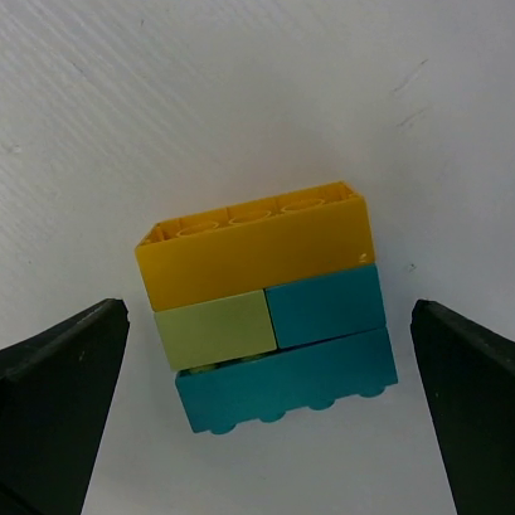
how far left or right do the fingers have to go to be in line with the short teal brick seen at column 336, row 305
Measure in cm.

2.0 cm to the right, approximately.

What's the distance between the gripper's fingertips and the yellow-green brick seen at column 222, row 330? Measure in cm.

I'd put it at 1.7 cm.

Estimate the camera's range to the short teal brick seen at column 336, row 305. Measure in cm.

It's roughly 13.8 cm from the lens.

